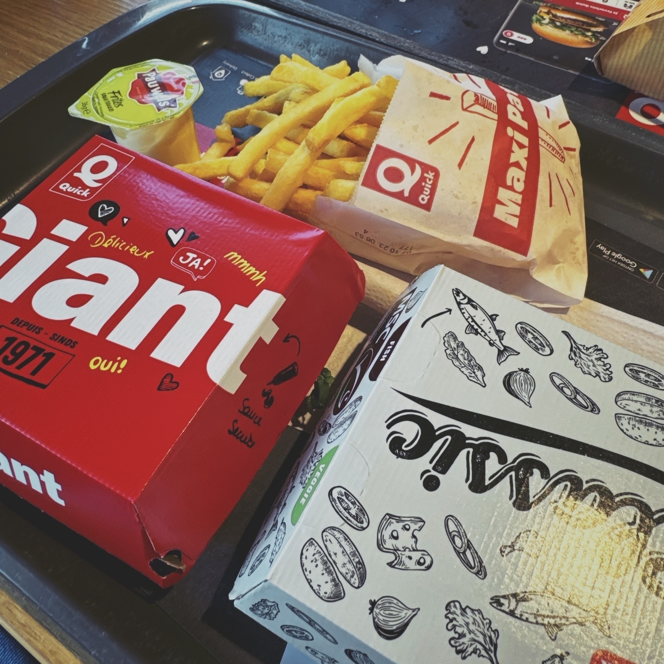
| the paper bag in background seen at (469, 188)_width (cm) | 10.9 |
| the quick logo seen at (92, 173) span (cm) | 3.5 |
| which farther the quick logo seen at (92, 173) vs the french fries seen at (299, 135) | french fries |
